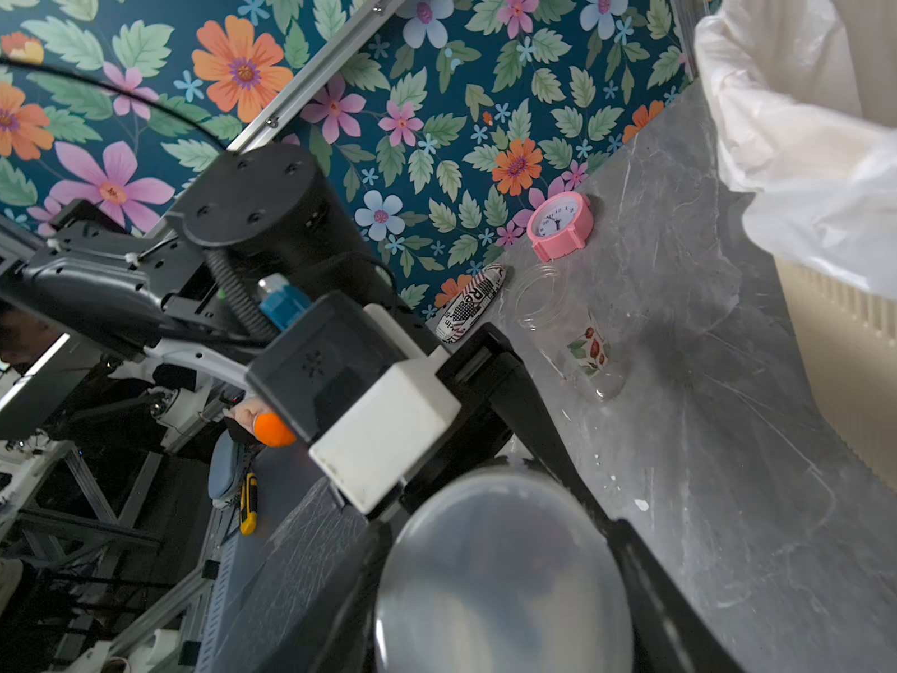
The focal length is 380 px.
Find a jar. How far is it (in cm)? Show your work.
Location: (557, 318)
Opposite edges: (542, 353), (592, 315)
Span in the image = sqrt((592 - 542)^2 + (353 - 315)^2) = 63 px
Real span ≈ 6.1 cm
Distance from the camera = focal length * real span / span in the image = 380 * 6.1 / 63 = 36.8 cm
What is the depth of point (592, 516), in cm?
8.7
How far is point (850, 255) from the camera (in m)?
0.10
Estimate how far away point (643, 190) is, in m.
0.61
